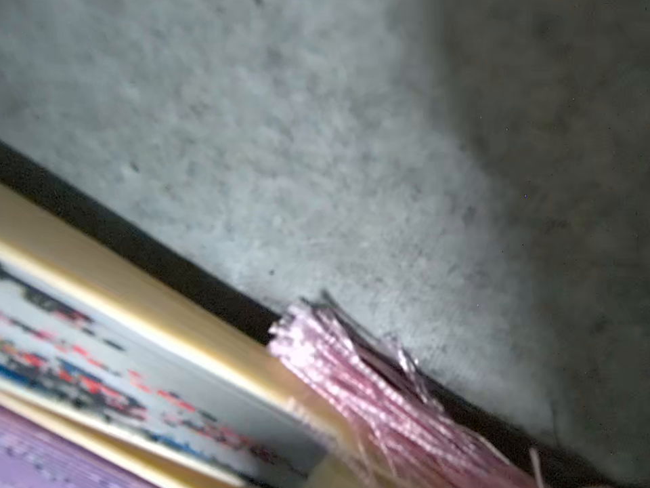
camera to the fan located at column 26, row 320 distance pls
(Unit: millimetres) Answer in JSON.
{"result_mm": 96}
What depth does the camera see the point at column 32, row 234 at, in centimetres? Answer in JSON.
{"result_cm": 8.5}
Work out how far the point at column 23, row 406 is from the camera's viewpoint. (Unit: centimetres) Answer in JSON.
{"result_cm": 11.4}
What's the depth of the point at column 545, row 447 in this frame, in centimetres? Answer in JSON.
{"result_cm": 7.9}
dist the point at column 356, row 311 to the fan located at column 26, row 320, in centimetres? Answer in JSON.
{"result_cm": 6.0}
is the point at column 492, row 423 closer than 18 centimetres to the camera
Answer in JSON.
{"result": true}
